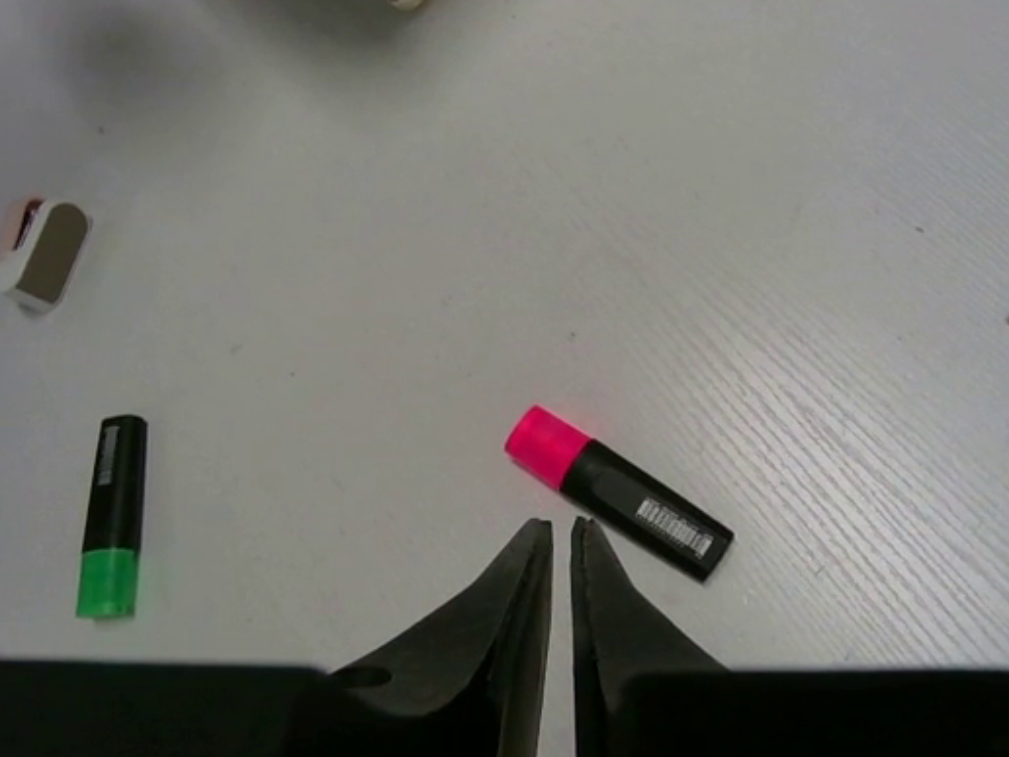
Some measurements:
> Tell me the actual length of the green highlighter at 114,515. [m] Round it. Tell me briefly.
Looks like 0.10 metres.
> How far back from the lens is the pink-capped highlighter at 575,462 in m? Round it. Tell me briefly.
It's 0.33 metres away.
